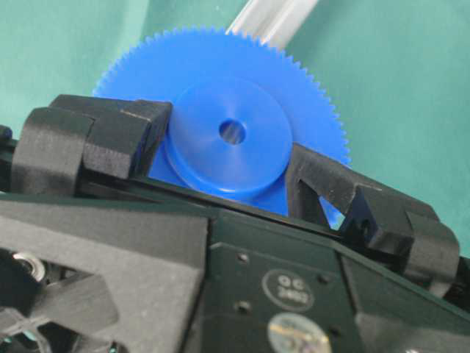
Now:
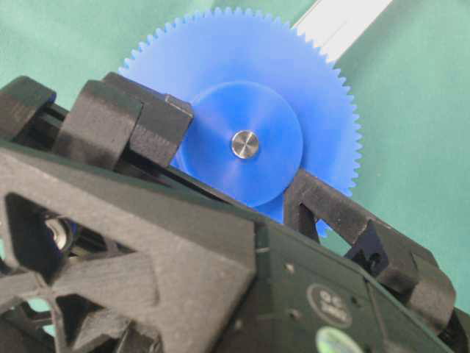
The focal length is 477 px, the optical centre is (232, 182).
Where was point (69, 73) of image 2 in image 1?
[21, 99]
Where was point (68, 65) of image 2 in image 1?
[19, 90]
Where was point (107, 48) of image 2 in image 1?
[60, 76]
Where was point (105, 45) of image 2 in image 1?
[57, 72]
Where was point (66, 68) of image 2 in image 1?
[17, 93]
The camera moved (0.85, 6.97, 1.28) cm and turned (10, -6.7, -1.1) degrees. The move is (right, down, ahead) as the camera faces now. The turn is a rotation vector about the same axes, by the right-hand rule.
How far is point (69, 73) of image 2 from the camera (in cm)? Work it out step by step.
Match in image 1: (21, 99)
Lens distortion: small
Corrected for the turn = (21, 99) rotated by (-10, 6.7, 1.1) degrees = (88, 182)
Shift in y = 182 - 73 = 109 px
Pixels from centre = 182 - 182 = 0 px
Depth = (focal length · move down - pixels from centre · move ahead) / shift = (477 · 6.97 - 0 · 1.28) / 109 = (3324.69 - 0) / 109 = 3324.69 / 109 = 30.5 cm
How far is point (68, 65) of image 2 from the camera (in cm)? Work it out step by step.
Match in image 1: (19, 90)
Lens distortion: small
Corrected for the turn = (19, 90) rotated by (-10, 6.7, 1.1) degrees = (87, 173)
Shift in y = 173 - 65 = 108 px
Pixels from centre = 173 - 182 = -9 px
Depth = (focal length · move down - pixels from centre · move ahead) / shift = (477 · 6.97 - (-9) · 1.28) / 108 = (3324.69 - (-11.52)) / 108 = 3336.21 / 108 = 30.9 cm
